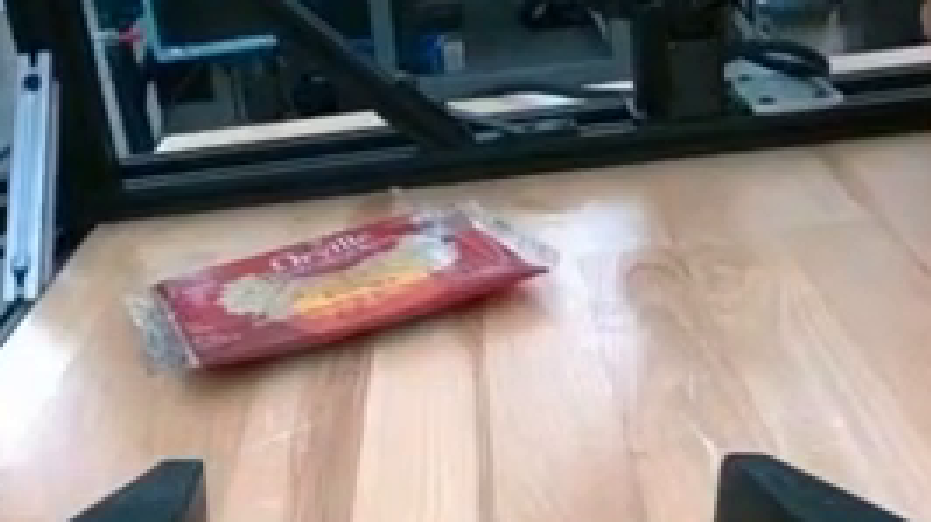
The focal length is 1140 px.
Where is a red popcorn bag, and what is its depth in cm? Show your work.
Location: (337, 285)
Opposite edges: (146, 339), (524, 235)
Apparent size = √((524 − 146)² + (339 − 235)²) = 392 px
Physical size ≈ 17.9 cm
Distance from the camera = focal length × physical size / apparent size = 1140 × 17.9 / 392 = 52.1 cm
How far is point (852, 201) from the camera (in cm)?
54.4
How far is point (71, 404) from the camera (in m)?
0.468
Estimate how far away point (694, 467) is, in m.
0.365
